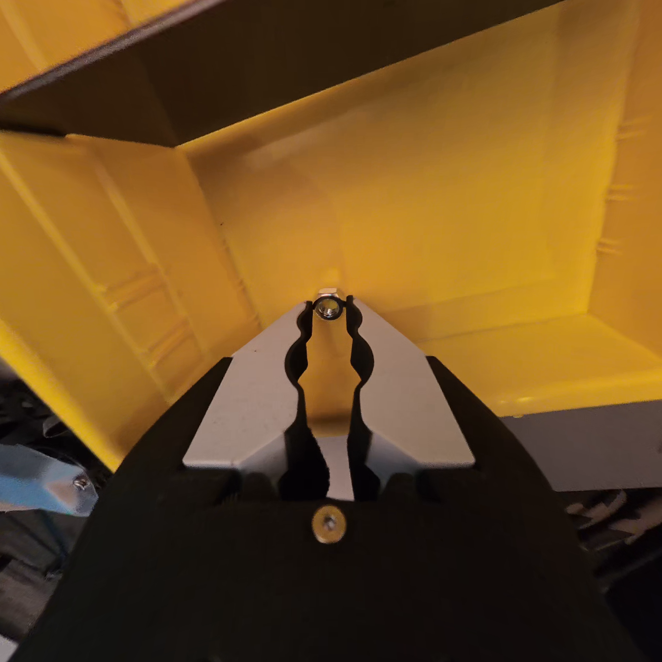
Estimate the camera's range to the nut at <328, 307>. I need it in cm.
The depth is 15 cm.

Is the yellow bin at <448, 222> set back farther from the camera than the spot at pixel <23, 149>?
Yes.

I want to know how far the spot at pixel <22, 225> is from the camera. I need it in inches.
Approximately 3 in.

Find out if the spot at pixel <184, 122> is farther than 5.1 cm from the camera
Yes.

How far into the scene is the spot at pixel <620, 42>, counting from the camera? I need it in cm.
Somewhere near 10 cm.

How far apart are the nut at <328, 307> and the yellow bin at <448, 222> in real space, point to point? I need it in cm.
It's about 7 cm.

